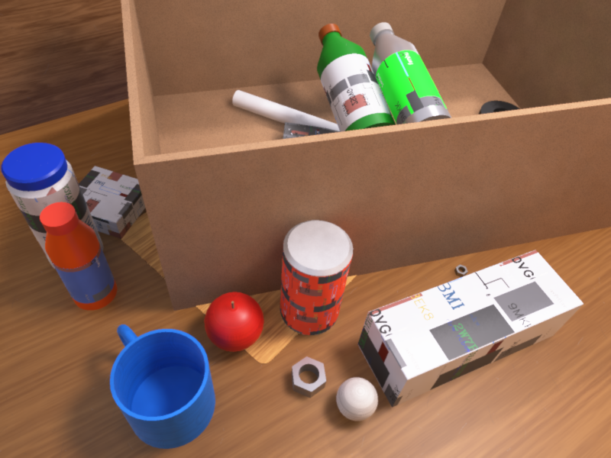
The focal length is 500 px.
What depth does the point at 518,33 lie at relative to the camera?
0.801 meters

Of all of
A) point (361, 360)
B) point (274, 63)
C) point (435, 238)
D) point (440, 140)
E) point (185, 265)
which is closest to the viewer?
point (440, 140)

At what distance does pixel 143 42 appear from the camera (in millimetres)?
712

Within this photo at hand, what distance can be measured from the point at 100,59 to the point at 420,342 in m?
0.759

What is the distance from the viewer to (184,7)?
0.689m

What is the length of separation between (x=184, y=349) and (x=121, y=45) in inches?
25.66

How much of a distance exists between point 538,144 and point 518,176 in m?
0.044

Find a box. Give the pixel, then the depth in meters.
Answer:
(464, 325), 0.480 meters

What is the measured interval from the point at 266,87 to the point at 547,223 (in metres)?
0.475

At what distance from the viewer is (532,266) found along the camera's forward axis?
0.531 m

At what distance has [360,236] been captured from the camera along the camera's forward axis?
532 mm

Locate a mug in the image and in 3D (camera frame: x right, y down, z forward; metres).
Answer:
(163, 386), at (-0.141, 0.156, 0.490)

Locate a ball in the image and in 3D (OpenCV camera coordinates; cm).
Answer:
(357, 398), at (4.8, 15.7, 46.0)

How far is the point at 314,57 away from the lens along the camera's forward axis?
2.643 feet

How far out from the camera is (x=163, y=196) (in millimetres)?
412

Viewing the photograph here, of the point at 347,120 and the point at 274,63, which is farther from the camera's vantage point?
the point at 274,63

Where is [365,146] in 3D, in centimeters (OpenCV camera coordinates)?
(5.2, -7.1, 43.0)

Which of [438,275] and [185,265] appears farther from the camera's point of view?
[438,275]

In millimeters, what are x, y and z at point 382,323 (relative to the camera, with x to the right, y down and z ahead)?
(74, 90, 475)

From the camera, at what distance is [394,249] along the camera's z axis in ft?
1.877

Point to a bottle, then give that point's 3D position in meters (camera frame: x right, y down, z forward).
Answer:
(350, 83), at (0.056, -0.180, 0.615)
